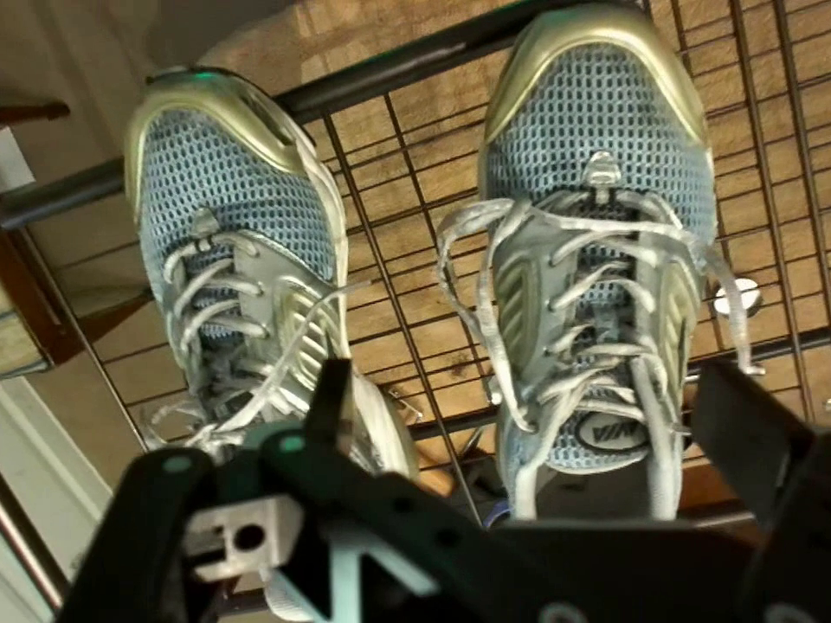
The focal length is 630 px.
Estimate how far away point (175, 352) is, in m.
0.299
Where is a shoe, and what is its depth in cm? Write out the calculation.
Location: (233, 191)
Opposite edges: (225, 72), (252, 428)
Size in the image = sqrt((252 - 225)**2 + (428 - 72)**2) = 357 px
Actual size ~ 15.0 cm
Depth = focal length * actual size / size in the image = 630 * 15.0 / 357 = 26.5 cm
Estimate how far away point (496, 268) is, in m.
0.266
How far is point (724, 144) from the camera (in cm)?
57.2
